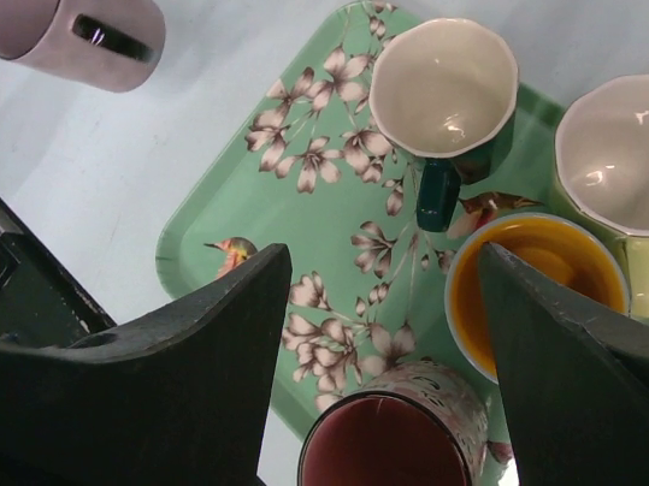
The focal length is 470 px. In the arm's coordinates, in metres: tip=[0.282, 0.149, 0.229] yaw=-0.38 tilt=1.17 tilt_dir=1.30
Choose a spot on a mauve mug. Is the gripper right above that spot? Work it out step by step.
Mauve mug: pixel (75, 23)
Where the gripper would land: (459, 296)
Offset right in the image ~ -0.230 m
Offset up in the image ~ 0.176 m
Image right, in the arm's axes = (cos(yaw), sin(yaw)) = (cos(-0.38), sin(-0.38)) = (0.929, -0.371)
Image up, in the arm's axes = (-sin(yaw), cos(yaw)) = (0.371, 0.929)
Move = offset right * image right + offset up * image up = -0.230 * (0.929, -0.371) + 0.176 * (0.371, 0.929) = (-0.148, 0.249) m
Target = tip + move = (0.282, 0.149) + (-0.148, 0.249) = (0.134, 0.398) m
Distance to move = sqrt((-0.148)**2 + 0.249**2) = 0.290 m
Lined up (within 0.02 m)? 0.290 >= 0.02, so no
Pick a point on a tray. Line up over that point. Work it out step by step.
Tray: pixel (307, 178)
Where the gripper would land: (459, 296)
Offset right in the image ~ -0.121 m
Offset up in the image ~ 0.100 m
Image right, in the arm's axes = (cos(yaw), sin(yaw)) = (cos(-0.38), sin(-0.38)) = (0.929, -0.371)
Image up, in the arm's axes = (-sin(yaw), cos(yaw)) = (0.371, 0.929)
Move = offset right * image right + offset up * image up = -0.121 * (0.929, -0.371) + 0.100 * (0.371, 0.929) = (-0.075, 0.138) m
Target = tip + move = (0.282, 0.149) + (-0.075, 0.138) = (0.207, 0.287) m
Distance to move = sqrt((-0.075)**2 + 0.138**2) = 0.157 m
Lined up before the move (within 0.02 m)? 0.157 >= 0.02, so no
